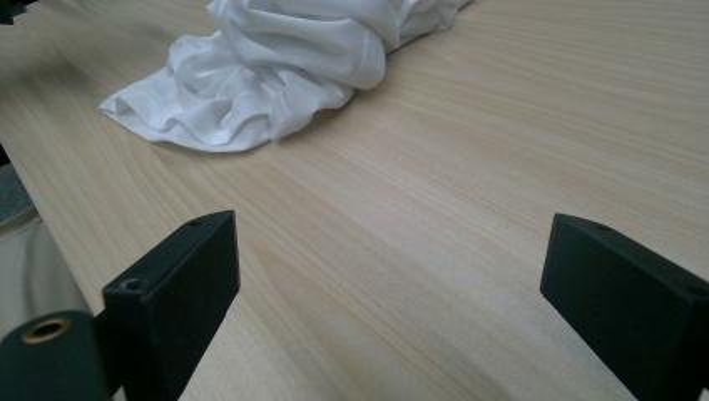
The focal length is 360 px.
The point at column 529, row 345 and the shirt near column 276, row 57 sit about 202 millimeters from each other.
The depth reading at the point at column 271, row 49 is 225 millimeters.
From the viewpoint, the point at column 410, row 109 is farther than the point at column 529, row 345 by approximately 94 millimeters.
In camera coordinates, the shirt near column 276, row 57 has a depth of 225 millimeters.
